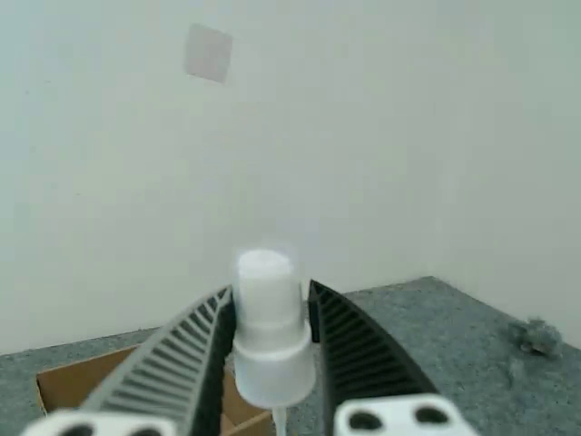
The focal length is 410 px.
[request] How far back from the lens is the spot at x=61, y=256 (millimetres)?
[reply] 525
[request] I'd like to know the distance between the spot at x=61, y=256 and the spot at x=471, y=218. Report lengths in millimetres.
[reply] 741
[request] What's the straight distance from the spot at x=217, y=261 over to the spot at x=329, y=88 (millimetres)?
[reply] 320
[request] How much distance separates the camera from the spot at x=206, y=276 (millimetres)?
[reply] 640
